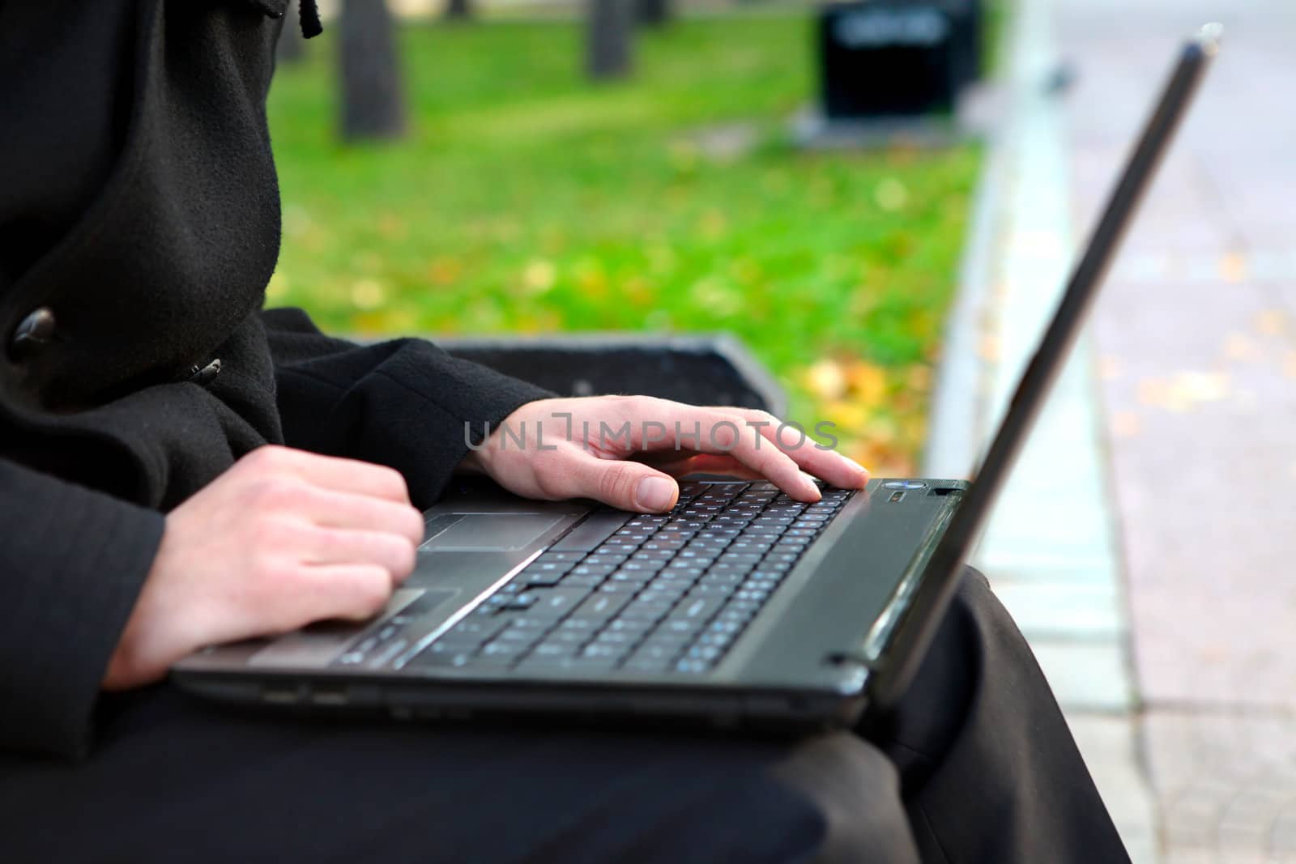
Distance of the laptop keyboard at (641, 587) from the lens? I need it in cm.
approximately 90.0cm

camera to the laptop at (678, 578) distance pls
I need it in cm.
approximately 90.8cm

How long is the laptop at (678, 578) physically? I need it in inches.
approximately 17.5in

